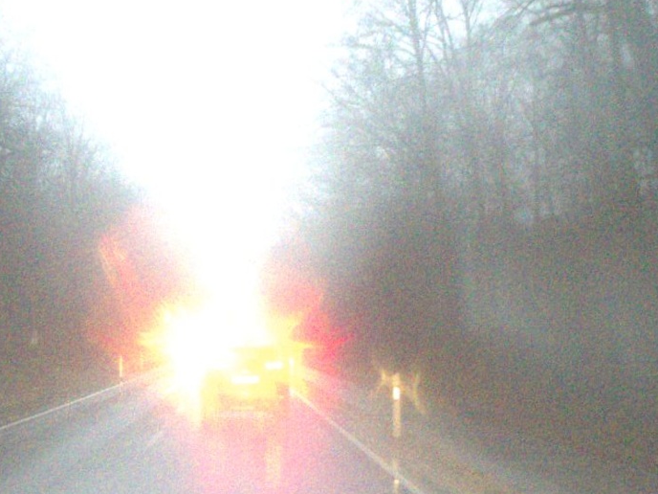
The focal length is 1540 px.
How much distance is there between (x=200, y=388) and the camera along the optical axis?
2925 cm

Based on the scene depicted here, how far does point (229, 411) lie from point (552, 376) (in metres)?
18.8

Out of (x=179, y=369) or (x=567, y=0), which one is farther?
(x=567, y=0)

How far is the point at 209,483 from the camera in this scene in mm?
29162

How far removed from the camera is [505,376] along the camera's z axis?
49700mm

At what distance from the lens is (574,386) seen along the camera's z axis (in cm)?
4095

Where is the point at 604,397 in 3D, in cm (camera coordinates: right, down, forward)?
(698, 364, 3922)

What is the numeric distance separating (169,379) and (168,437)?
3.52 feet

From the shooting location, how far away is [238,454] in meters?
29.3

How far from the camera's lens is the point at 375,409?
27003mm

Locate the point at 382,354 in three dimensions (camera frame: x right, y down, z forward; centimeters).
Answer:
(93, 180, 2709)

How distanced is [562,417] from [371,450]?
17386 mm

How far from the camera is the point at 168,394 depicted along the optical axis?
2910 centimetres

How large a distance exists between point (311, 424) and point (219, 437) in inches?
69.8

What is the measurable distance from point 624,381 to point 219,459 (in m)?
14.2

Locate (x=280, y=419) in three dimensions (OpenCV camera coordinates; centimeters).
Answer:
(-93, 314, 2943)

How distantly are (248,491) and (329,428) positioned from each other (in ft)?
6.28

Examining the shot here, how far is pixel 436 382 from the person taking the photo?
27.0 meters

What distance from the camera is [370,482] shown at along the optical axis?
1053 inches
